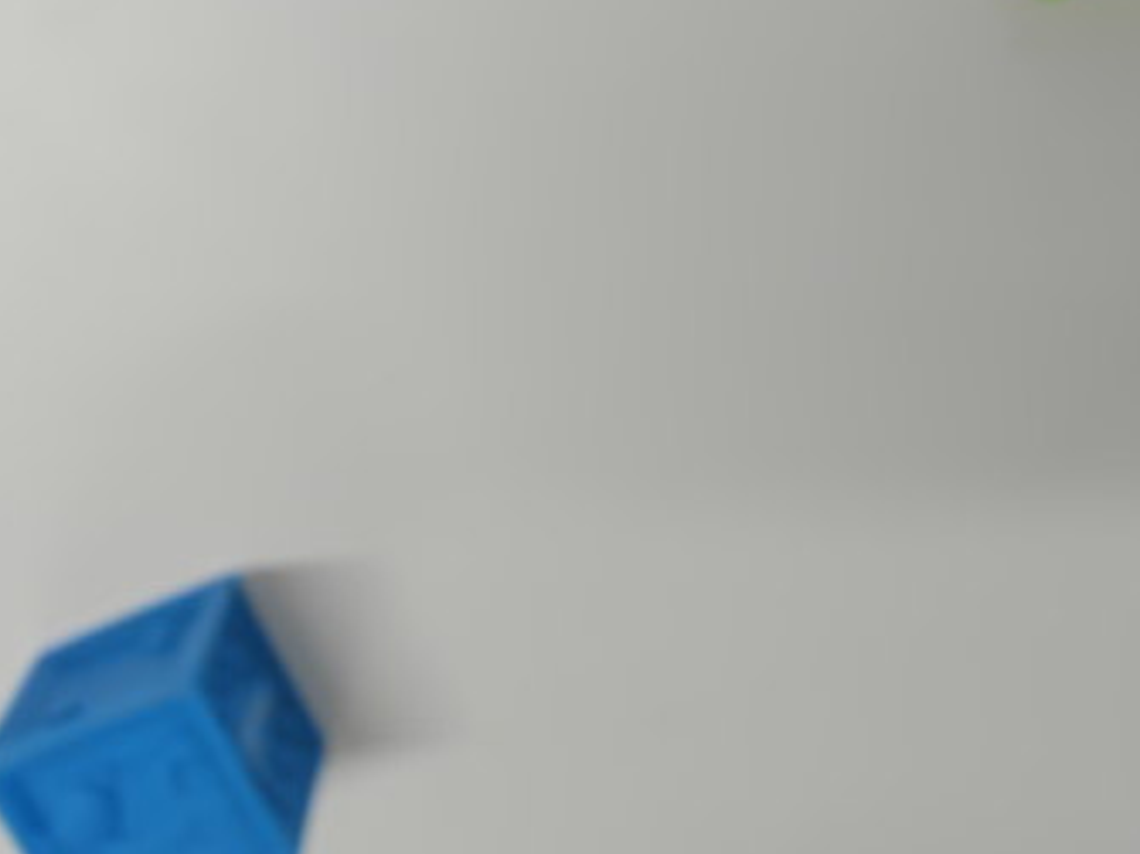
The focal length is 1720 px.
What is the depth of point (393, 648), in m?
0.420
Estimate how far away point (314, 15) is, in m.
0.366
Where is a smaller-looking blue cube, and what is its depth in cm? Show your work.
Location: (151, 760)
Endpoints: (14, 838), (297, 696)
Apparent size = sqrt((297 - 14)**2 + (838 - 696)**2) = 317 px
Physical size ~ 7.1 cm
Depth = focal length * physical size / apparent size = 1720 * 7.1 / 317 = 38.5 cm
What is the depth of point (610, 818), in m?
0.436
